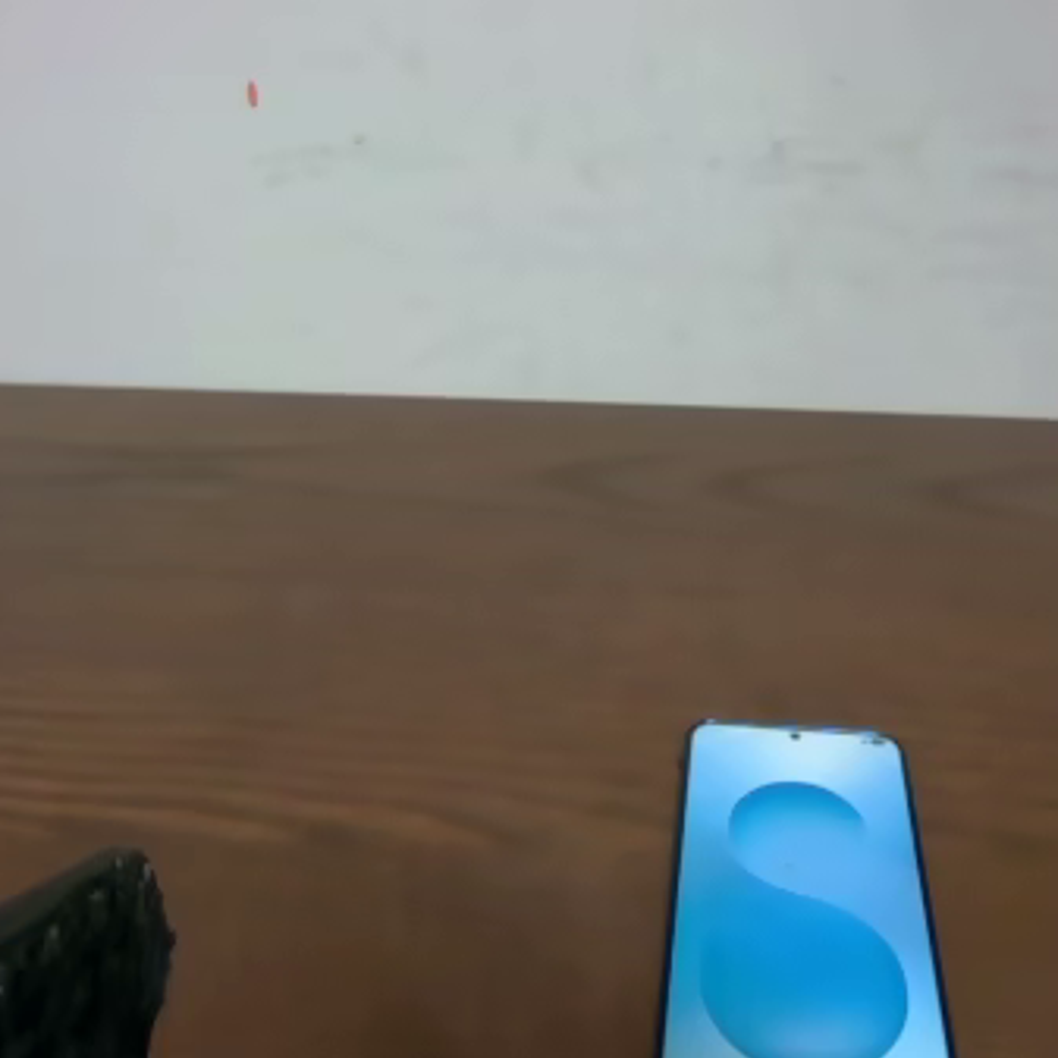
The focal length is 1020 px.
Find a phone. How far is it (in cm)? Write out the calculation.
Position in the image: (805, 999)
Opposite edges: (670, 921), (930, 921)
Apparent size = 930 - 670 = 260 px
Real size ≈ 7.4 cm
Distance = focal length · real size / apparent size = 1020 · 7.4 / 260 = 29.0 cm
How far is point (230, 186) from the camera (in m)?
0.552
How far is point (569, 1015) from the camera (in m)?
0.268
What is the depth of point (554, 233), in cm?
56.8
